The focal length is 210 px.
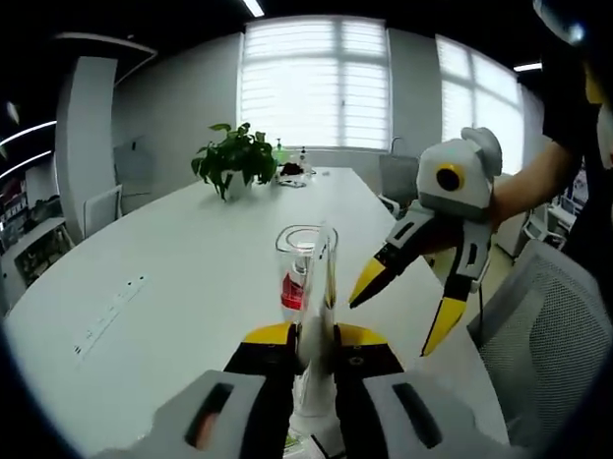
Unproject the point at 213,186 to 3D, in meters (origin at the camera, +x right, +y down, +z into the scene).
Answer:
(-0.588, -0.271, 1.193)

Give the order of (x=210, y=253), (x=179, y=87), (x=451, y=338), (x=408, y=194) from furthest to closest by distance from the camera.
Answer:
(x=179, y=87), (x=408, y=194), (x=210, y=253), (x=451, y=338)

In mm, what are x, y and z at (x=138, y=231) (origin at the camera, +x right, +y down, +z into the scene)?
(-607, 6, 567)

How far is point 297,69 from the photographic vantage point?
6.170ft

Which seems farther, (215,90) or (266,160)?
(215,90)

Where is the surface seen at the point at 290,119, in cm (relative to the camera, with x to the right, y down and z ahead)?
(-18.8, -125.7, 213.6)

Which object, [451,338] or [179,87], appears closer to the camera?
[451,338]

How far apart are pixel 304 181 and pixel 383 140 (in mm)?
1499

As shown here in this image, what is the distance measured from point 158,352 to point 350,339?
275mm

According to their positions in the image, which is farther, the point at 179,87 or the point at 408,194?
the point at 179,87

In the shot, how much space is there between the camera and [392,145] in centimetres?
206.0

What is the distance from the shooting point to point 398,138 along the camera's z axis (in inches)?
80.08

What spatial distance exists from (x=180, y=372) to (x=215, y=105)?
2.687 m

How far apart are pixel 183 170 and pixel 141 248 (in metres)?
2.364

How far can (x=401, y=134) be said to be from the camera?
2.033 m

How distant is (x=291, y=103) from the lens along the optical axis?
2063 millimetres

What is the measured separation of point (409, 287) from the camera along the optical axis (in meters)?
0.326

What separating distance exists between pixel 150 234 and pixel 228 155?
1.366 feet

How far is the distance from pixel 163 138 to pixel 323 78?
220.8cm

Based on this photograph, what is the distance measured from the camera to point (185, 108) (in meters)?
2.021

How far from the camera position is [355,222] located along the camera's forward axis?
60.2cm

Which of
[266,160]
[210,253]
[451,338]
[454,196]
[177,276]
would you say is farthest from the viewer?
[266,160]

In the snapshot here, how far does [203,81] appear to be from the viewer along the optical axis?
1893 mm
